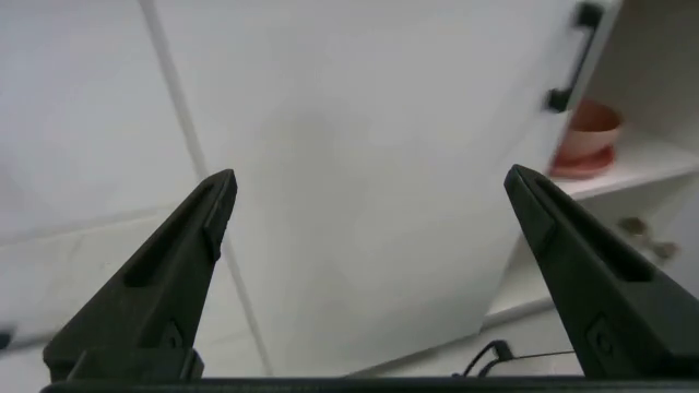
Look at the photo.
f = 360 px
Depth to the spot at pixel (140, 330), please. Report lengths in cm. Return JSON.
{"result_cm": 6.7}
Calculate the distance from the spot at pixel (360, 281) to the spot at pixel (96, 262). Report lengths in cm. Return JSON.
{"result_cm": 27.0}
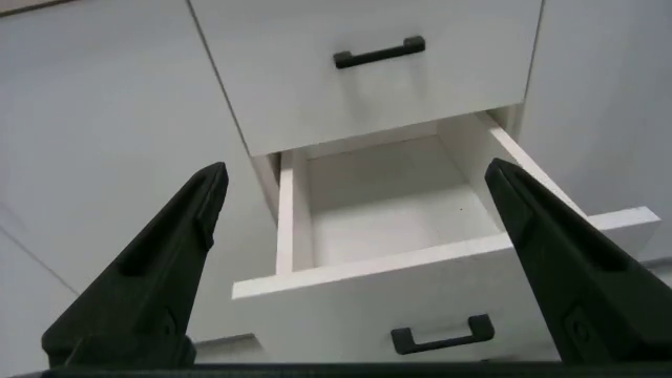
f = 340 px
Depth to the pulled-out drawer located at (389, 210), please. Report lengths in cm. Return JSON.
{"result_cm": 57.8}
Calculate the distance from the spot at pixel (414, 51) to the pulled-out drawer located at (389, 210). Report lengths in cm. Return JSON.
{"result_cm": 27.3}
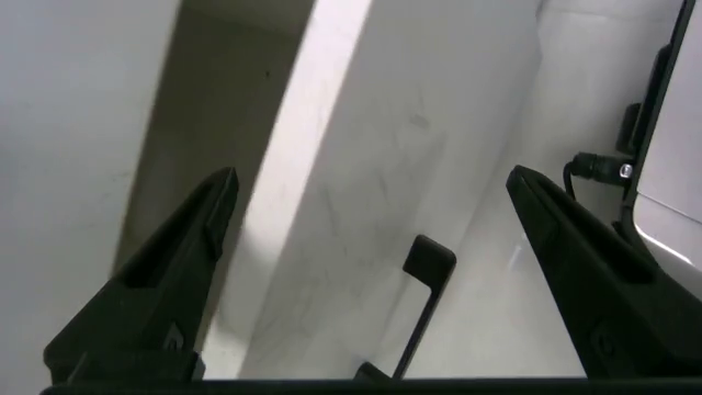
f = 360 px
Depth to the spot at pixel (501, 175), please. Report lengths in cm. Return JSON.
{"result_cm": 55.3}
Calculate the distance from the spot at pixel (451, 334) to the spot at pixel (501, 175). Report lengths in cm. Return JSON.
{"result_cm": 26.1}
